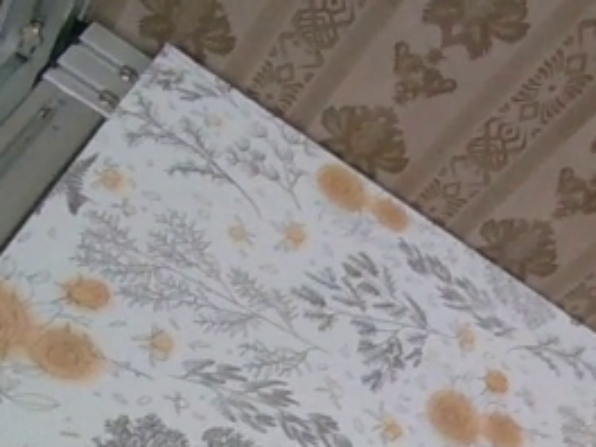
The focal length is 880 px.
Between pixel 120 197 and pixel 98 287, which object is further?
pixel 120 197

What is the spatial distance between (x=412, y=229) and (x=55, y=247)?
0.257m

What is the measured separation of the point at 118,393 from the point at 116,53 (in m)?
0.260

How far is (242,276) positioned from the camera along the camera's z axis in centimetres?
54.6

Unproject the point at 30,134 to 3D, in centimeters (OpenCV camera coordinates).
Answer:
(-15.2, -5.0, 55.8)

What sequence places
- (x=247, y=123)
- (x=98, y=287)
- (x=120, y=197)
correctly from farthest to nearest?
1. (x=247, y=123)
2. (x=120, y=197)
3. (x=98, y=287)

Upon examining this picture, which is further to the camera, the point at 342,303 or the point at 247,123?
the point at 247,123

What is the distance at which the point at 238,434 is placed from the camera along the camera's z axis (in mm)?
479

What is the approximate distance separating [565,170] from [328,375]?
0.223 m

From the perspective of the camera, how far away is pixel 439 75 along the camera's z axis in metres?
0.588

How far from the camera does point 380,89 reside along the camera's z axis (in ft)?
1.996

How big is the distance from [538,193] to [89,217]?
301 mm

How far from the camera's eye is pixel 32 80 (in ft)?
1.948

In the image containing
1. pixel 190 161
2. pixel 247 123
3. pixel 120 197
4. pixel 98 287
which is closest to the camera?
pixel 98 287

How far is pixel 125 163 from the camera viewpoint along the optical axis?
555mm

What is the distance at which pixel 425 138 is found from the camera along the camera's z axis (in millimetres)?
622

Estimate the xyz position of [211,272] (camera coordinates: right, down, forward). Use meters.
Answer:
(-0.049, 0.030, 0.537)

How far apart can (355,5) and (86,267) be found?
0.762ft

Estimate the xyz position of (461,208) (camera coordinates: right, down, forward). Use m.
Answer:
(0.121, -0.011, 0.649)

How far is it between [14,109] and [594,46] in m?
0.352

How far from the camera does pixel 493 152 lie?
61.0 centimetres

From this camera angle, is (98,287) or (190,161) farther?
(190,161)

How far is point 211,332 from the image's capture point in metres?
0.512
